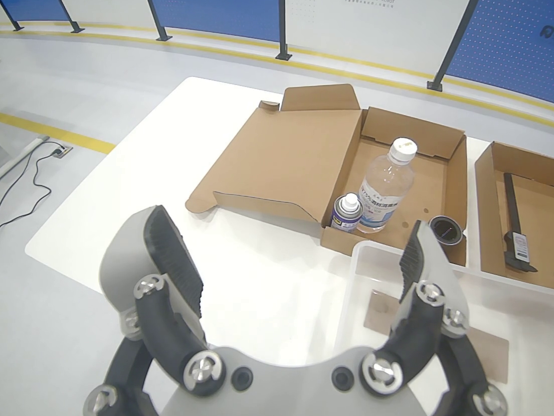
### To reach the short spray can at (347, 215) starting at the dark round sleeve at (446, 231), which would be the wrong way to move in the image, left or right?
right

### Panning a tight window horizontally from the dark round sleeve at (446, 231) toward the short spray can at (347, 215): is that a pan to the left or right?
left

